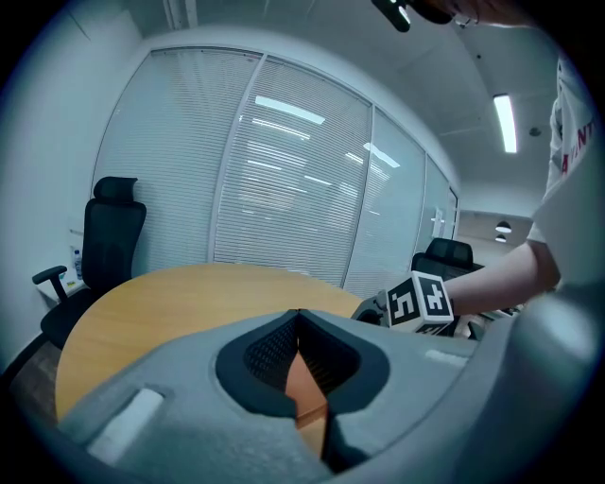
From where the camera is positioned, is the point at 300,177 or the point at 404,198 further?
the point at 404,198

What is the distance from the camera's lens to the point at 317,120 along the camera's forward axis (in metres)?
0.949

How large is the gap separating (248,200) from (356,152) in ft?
3.362

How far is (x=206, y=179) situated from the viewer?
79.5 cm

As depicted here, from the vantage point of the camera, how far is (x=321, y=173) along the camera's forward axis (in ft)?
3.421

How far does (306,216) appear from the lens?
41.81 inches

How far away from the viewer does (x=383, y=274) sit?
4.920ft

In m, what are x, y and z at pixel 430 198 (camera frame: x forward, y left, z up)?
(1.689, -1.971, 0.625)

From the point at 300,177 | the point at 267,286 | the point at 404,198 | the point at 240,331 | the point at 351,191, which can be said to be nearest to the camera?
the point at 240,331

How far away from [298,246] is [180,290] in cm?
79.9

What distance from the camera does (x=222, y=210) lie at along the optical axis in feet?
2.813

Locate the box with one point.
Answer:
(302, 379)

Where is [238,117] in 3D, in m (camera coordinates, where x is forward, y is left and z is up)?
(0.762, 0.431, 0.849)

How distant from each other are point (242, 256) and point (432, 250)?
1420mm

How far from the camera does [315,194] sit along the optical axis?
105.5 centimetres

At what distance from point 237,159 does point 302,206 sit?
21.84 inches

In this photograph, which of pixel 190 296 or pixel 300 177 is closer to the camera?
pixel 190 296

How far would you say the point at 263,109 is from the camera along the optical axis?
0.803 metres
